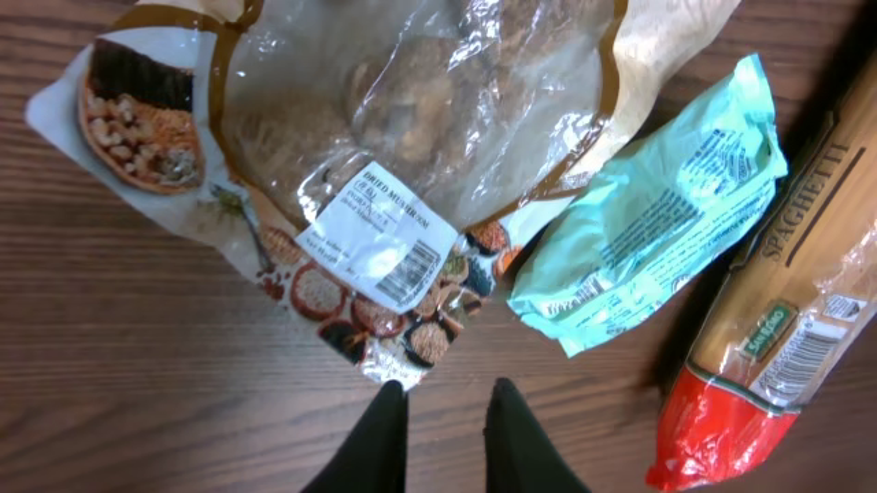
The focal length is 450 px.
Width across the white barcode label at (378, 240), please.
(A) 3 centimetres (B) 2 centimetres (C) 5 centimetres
(C)
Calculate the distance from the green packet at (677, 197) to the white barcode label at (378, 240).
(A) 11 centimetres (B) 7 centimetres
(A)
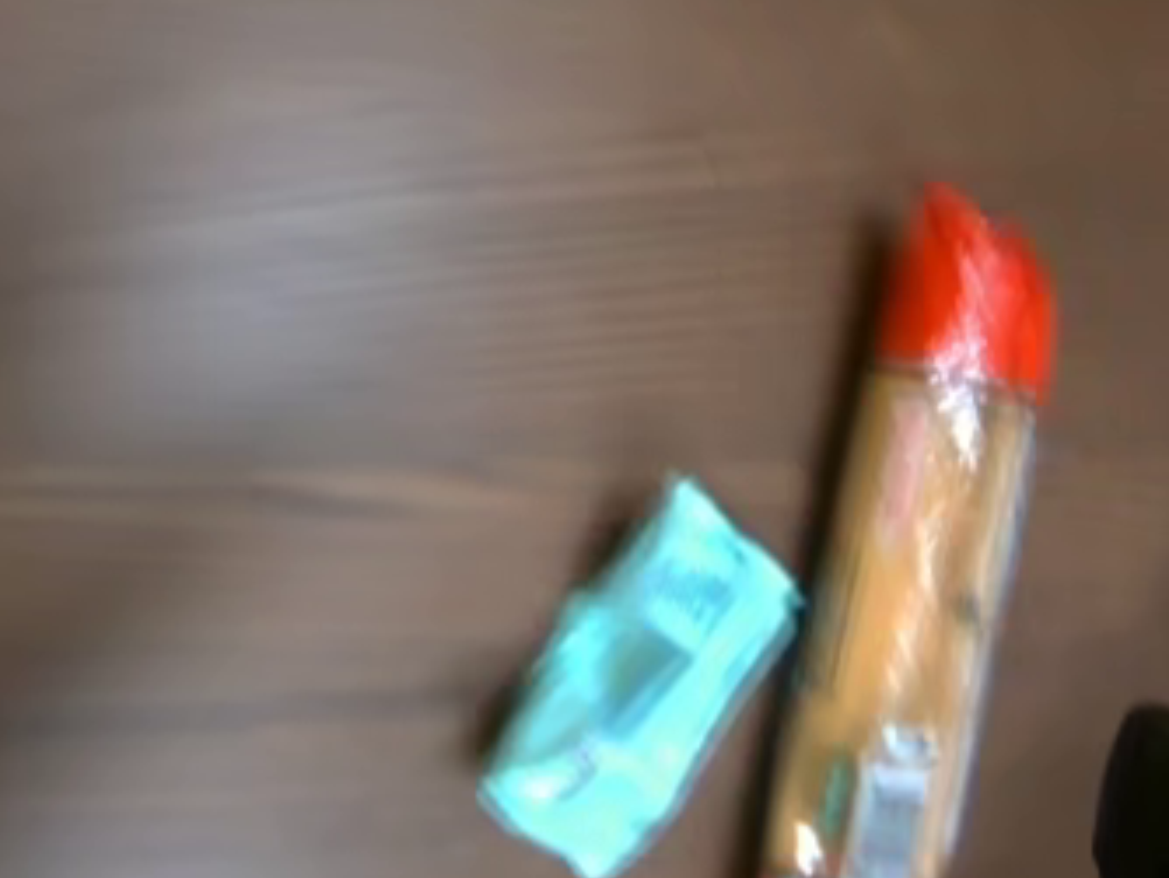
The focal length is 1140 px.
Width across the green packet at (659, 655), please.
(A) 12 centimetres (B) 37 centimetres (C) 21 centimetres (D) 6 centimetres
(D)
